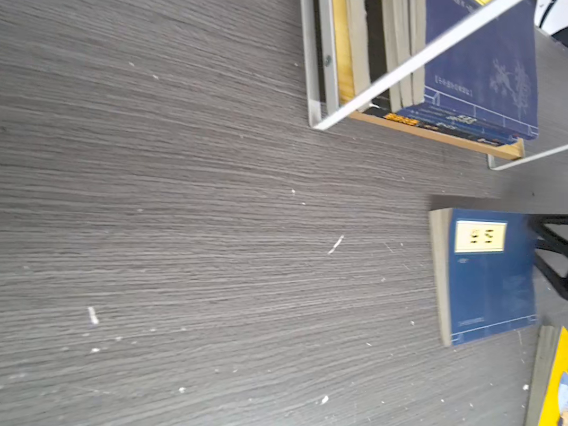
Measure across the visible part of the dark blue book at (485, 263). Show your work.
Physical span ≈ 13.1 cm
Opposite edges: (481, 211), (492, 334)
Span in the image = √((492 − 481)² + (334 − 211)²) = 123 px
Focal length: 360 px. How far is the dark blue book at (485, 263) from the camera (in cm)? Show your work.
Distance = focal length × physical span / span in the image = 360 × 13.1 / 123 = 38.3 cm
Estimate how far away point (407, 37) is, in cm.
25.8
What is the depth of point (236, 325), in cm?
24.4
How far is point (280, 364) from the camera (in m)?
0.26
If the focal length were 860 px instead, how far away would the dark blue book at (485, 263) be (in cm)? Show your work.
Distance = focal length × physical span / span in the image = 860 × 13.1 / 123 = 91.6 cm
